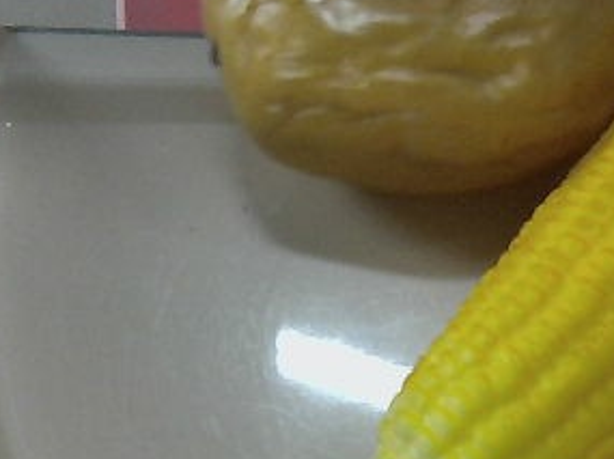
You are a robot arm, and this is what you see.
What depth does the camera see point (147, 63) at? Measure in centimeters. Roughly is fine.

25

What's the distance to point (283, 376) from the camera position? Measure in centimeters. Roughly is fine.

21

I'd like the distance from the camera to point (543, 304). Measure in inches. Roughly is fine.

6

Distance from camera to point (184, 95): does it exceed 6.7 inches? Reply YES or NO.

YES

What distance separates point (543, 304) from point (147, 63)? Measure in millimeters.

127

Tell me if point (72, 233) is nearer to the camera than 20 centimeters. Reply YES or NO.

NO

